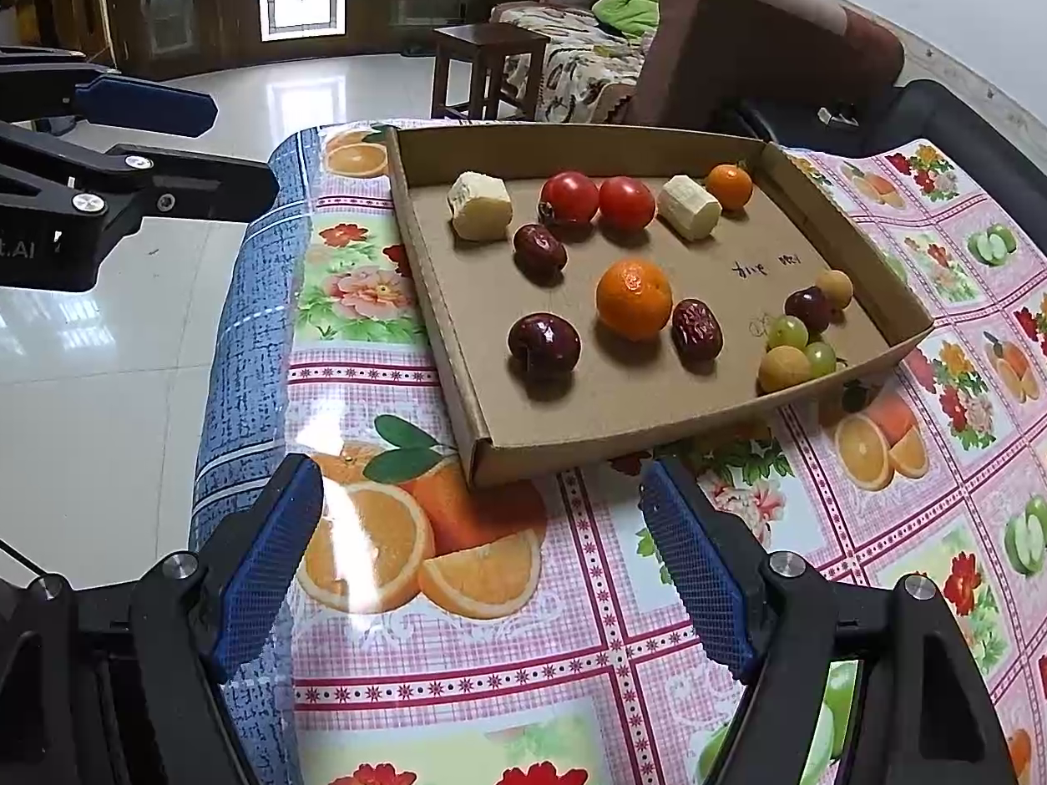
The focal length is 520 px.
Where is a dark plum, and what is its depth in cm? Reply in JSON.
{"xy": [544, 342], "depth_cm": 20.0}
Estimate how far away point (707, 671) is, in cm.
13.7
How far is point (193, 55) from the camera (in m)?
2.440
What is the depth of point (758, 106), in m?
1.217
